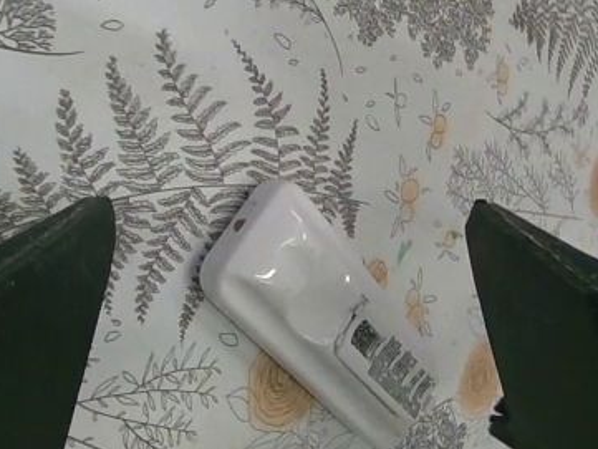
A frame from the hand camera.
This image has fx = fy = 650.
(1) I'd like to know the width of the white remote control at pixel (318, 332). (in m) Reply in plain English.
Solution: The width across the white remote control at pixel (318, 332) works out to 0.048 meters.
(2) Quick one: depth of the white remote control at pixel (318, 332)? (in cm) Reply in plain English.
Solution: Measured from the camera, the white remote control at pixel (318, 332) is 23.1 centimeters away.
